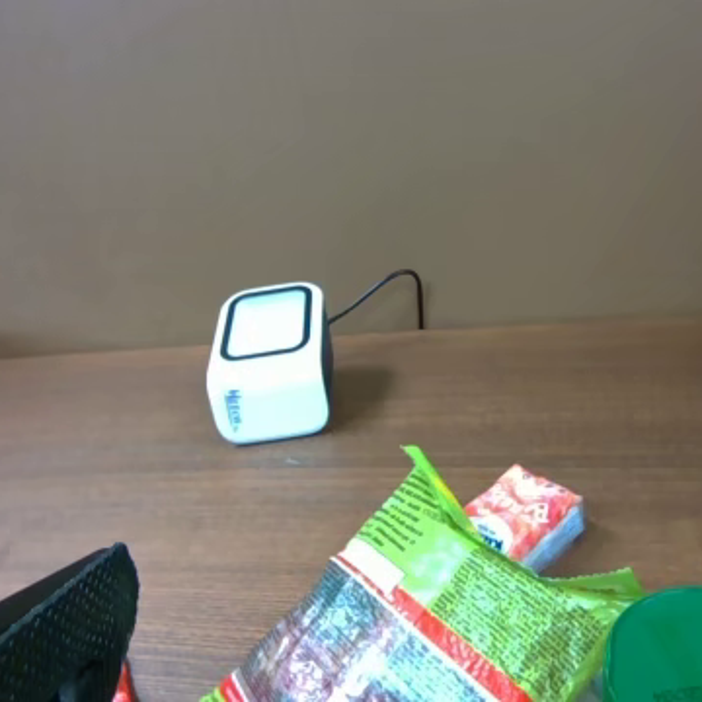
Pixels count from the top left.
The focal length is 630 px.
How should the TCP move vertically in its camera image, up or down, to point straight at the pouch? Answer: down
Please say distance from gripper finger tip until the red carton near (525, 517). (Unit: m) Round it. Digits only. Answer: 0.25
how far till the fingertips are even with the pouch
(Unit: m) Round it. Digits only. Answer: 0.12
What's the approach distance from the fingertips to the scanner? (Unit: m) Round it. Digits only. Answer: 0.36
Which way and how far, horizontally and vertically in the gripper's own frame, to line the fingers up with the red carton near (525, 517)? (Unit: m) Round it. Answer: right: 0.04, down: 0.15
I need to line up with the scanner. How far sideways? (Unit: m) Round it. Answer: left: 0.13
